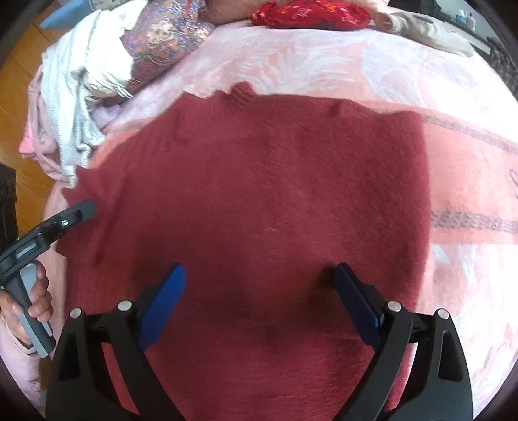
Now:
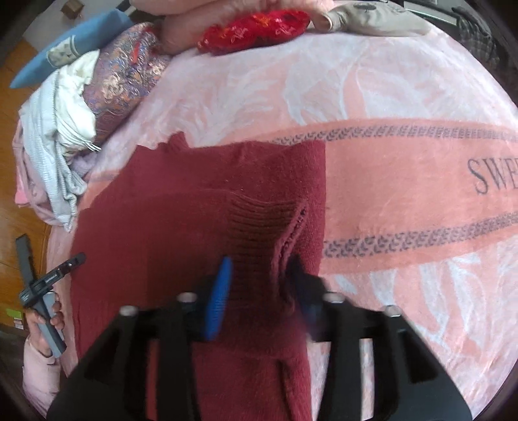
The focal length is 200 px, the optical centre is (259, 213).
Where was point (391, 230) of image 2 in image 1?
[470, 209]
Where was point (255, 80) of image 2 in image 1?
[328, 54]
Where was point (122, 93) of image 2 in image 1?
[171, 40]
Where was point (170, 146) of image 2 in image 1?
[234, 92]
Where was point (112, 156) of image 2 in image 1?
[143, 106]
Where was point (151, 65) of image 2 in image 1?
[196, 27]
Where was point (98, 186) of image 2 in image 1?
[121, 135]
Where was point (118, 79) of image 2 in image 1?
[170, 26]
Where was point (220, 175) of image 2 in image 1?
[317, 123]
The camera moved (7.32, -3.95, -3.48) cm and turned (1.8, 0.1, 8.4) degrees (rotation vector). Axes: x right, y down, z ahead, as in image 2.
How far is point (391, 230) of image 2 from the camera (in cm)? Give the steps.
Match in image 1: (470, 209)
Lens distortion: too large to triangulate
Depth ≈ 13.0 cm
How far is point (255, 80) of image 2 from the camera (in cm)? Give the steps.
Match in image 1: (328, 54)
Lens distortion: too large to triangulate
Depth ≈ 25.5 cm
